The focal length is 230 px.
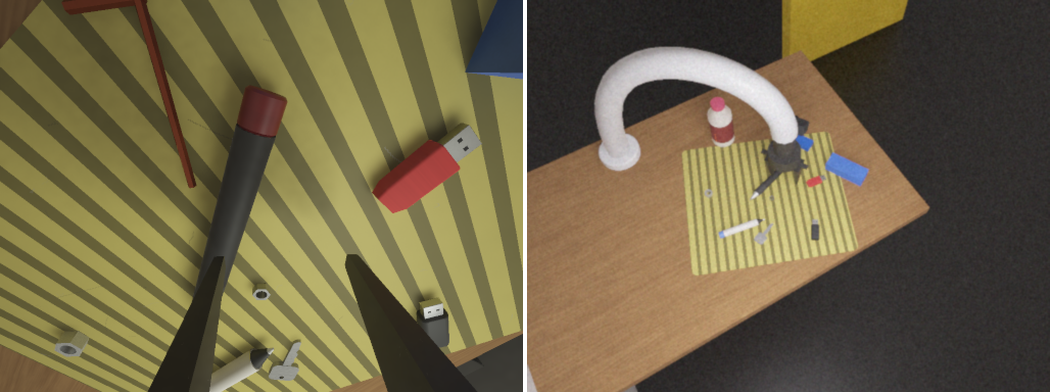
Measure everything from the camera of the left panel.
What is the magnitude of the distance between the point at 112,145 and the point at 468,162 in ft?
0.531

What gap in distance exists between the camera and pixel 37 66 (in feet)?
0.287

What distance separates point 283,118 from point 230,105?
0.023m

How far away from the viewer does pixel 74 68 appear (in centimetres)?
8.8

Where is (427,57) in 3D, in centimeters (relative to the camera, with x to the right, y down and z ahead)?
(6.3, -5.2, 8.9)

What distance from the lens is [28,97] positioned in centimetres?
9.2

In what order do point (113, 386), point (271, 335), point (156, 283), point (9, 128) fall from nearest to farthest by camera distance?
point (9, 128), point (156, 283), point (271, 335), point (113, 386)

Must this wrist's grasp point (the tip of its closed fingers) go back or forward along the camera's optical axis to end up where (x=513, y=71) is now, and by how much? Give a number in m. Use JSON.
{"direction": "back", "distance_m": 0.031}

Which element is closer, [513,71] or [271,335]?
[513,71]

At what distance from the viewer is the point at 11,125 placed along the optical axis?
0.097m

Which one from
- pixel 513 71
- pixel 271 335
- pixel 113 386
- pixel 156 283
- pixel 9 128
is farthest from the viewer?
pixel 113 386

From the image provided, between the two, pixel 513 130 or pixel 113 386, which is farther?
pixel 113 386

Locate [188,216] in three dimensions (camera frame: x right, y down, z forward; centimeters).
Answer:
(-3.8, 1.1, 12.1)

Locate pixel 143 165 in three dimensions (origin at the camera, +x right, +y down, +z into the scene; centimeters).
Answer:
(-5.4, -1.4, 10.7)

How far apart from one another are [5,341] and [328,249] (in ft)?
0.776

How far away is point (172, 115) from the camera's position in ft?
0.306

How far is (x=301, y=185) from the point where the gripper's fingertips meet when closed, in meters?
0.036

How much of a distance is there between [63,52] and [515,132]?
0.612 ft

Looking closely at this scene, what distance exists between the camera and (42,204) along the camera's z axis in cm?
11.5

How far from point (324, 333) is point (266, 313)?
48mm

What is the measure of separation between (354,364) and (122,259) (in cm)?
19.6

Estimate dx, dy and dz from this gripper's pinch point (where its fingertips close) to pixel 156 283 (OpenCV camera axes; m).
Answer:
(-0.075, 0.025, 0.038)

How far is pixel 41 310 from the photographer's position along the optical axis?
153 millimetres

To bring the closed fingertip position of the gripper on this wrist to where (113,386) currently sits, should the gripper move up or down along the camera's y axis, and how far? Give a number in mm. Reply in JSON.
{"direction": "down", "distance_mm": 135}

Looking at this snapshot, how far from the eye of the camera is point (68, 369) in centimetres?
18.7

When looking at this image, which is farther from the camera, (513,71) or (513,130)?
(513,130)

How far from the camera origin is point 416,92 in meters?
0.094
